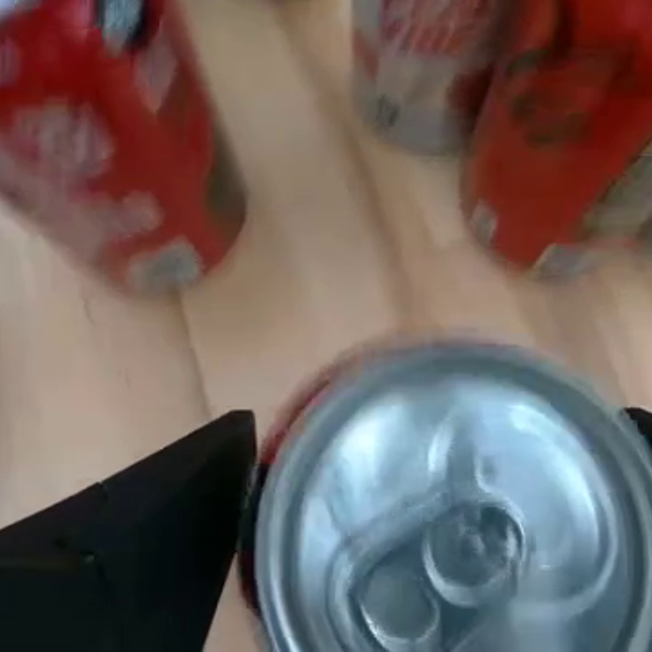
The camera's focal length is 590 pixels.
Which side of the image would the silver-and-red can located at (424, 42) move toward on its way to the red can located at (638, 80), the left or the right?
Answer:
right
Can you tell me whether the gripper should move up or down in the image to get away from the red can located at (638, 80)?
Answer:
down
